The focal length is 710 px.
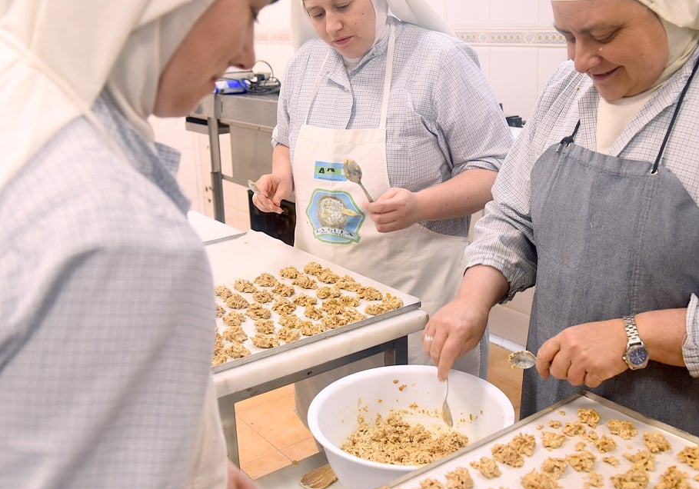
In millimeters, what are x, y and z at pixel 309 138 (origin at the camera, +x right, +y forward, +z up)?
(-125, 2214, 330)

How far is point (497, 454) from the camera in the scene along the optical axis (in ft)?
3.82

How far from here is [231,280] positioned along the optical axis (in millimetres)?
2007

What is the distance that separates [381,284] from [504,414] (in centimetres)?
68

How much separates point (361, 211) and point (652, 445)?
1.16 meters

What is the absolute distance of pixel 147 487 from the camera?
24.9 inches

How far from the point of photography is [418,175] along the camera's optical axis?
2.12m

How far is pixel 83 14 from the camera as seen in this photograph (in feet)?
2.19

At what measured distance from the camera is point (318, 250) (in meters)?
2.28

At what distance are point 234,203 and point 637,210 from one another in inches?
137

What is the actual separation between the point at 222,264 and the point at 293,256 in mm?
215

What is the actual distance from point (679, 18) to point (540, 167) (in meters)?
0.39

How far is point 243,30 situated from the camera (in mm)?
772

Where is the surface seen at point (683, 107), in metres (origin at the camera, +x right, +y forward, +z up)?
(0.61, 1.29, 0.25)

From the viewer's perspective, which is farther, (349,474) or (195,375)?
(349,474)

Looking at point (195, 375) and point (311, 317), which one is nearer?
point (195, 375)

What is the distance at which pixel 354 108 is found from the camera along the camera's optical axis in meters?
2.16

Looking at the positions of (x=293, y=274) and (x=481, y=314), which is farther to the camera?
(x=293, y=274)

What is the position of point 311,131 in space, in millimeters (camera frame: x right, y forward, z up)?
(-118, 2213, 352)

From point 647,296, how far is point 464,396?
0.40m

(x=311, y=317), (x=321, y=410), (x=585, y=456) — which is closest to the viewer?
(x=585, y=456)

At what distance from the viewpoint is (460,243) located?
2222 mm

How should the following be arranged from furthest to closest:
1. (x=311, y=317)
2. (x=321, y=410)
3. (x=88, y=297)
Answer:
(x=311, y=317), (x=321, y=410), (x=88, y=297)
